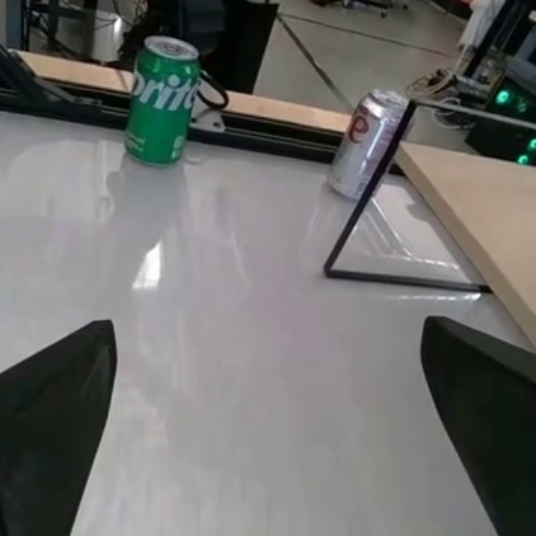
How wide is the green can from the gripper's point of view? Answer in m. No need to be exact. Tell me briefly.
Roughly 0.06 m.
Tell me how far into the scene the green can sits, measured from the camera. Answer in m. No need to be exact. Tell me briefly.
0.47 m.
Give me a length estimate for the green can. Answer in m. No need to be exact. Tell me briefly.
Somewhere around 0.13 m.
